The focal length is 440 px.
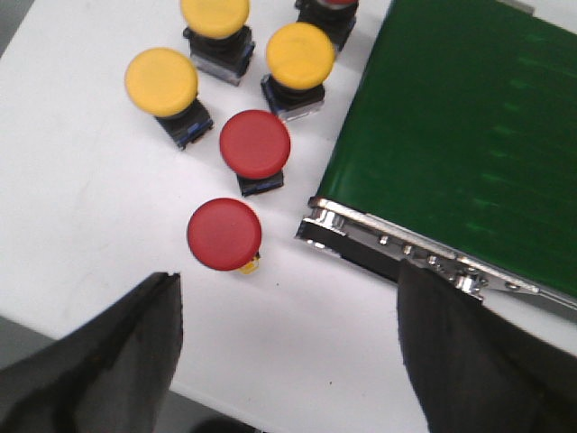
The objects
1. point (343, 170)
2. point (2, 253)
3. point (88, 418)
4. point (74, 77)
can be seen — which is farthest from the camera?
point (74, 77)

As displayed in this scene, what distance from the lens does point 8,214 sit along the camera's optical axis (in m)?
0.29

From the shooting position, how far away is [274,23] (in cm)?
32.5

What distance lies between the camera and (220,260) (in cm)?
22.4

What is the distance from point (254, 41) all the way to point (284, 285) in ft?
0.58

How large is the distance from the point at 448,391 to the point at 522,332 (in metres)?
0.02

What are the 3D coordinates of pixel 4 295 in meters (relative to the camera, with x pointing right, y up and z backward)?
(-0.182, -0.063, -0.285)

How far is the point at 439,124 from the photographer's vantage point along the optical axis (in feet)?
0.81

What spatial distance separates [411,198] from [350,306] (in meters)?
0.10

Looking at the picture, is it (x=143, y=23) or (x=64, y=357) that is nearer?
(x=64, y=357)

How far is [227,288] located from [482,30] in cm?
22.3

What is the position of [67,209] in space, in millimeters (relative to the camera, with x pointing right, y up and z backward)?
(-147, -9, -296)

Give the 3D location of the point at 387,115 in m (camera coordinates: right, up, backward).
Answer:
(0.054, 0.045, -0.246)

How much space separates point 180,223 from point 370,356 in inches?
6.13

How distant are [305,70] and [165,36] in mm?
132

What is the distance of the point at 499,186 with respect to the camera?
246 mm

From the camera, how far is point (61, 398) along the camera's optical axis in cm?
6.1

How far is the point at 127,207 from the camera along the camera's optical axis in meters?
0.30

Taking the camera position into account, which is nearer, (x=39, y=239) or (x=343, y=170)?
(x=343, y=170)

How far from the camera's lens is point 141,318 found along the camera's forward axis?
0.294ft

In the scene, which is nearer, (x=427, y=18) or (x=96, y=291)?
(x=427, y=18)

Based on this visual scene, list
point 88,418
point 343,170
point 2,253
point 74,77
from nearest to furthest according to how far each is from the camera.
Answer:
1. point 88,418
2. point 343,170
3. point 2,253
4. point 74,77

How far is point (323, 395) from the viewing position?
11.44 inches
